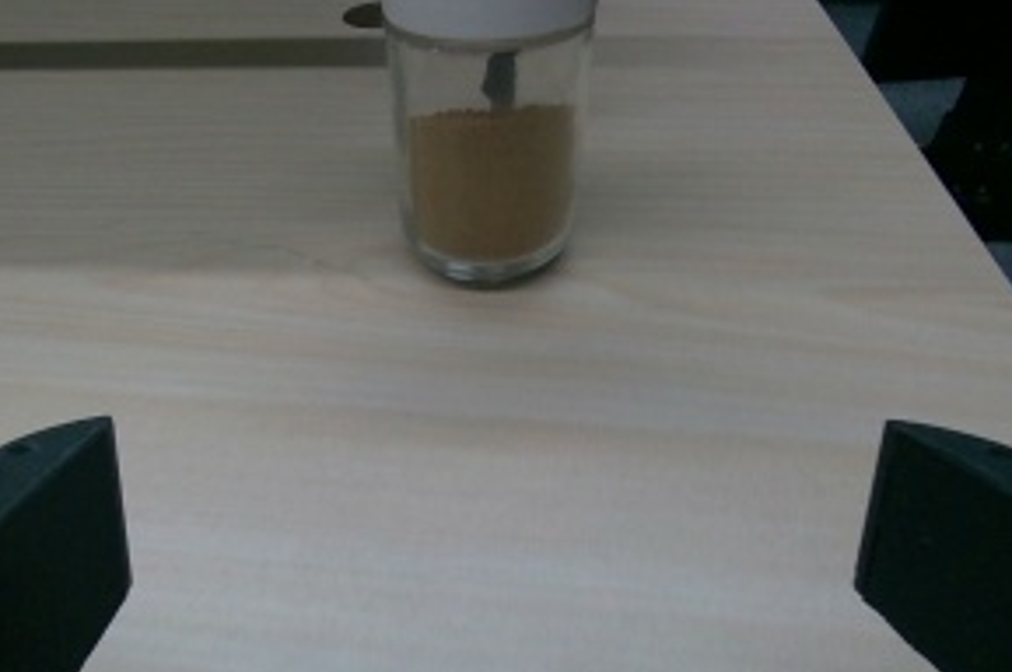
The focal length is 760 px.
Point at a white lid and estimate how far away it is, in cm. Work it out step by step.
Location: (477, 12)
Endpoints: (383, 5), (593, 5)
Size in pixels = 593 - 383 = 210 px
Actual size ≈ 5.4 cm
Depth = focal length * actual size / size in pixels = 760 * 5.4 / 210 = 19.5 cm
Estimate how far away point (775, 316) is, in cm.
21.9
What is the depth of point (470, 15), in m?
0.185
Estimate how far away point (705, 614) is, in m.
0.154
